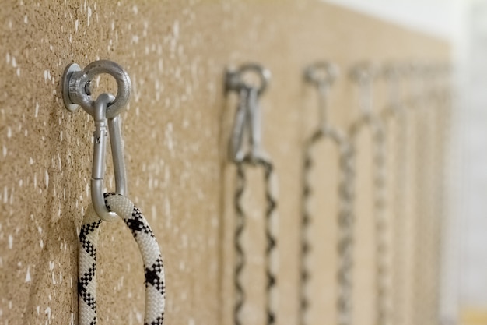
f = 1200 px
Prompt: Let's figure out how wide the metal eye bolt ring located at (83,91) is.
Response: roughly 35 mm

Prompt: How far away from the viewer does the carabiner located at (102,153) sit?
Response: The carabiner located at (102,153) sits about 762 mm away.

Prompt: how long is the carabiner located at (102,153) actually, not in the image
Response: About 80 mm, I think.

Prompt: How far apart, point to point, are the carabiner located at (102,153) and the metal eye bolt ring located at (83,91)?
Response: Best guess: 44 mm.

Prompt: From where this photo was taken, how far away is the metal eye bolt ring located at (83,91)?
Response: Maybe 777 mm.

